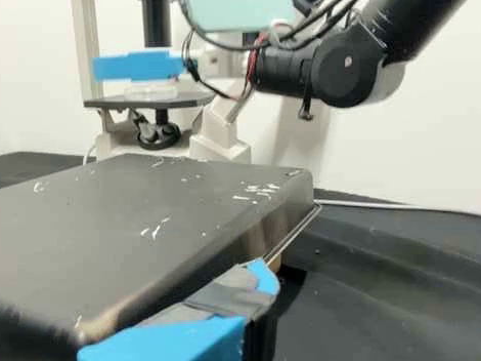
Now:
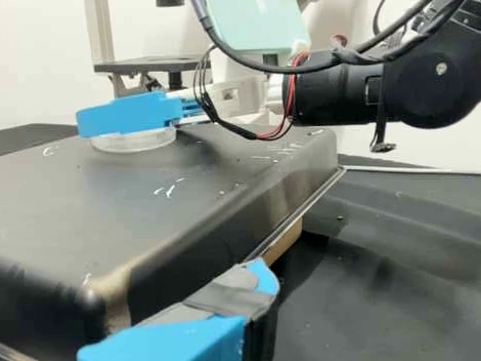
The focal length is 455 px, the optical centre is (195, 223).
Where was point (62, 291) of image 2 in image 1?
[55, 333]
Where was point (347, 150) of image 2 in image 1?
[325, 184]
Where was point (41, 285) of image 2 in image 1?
[35, 327]
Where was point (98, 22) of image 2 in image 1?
[88, 59]
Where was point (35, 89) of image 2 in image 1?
[23, 119]
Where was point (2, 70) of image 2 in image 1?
out of view
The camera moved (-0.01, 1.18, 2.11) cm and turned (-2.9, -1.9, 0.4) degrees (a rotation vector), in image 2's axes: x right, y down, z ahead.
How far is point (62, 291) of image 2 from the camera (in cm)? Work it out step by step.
Match in image 1: (55, 333)
Lens distortion: small
Without the rotation = (55, 333) rotated by (2.9, 1.9, -0.4) degrees = (73, 309)
Shift in y = 309 - 291 = 18 px
Pixels from centre = 309 - 223 = 86 px
Depth = (focal length × move down - pixels from centre × move ahead) / shift = (455 × 1.18 - 86 × 2.11) / 18 = (536.9 - 181.46) / 18 = 355.44 / 18 = 19.7 cm
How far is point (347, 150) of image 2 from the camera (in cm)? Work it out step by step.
Match in image 1: (325, 184)
Lens distortion: small
Without the rotation = (325, 184) rotated by (2.9, 1.9, -0.4) degrees = (342, 159)
Shift in y = 159 - 150 = 9 px, too small to triangulate
Estimated depth ≈ 74.1 cm
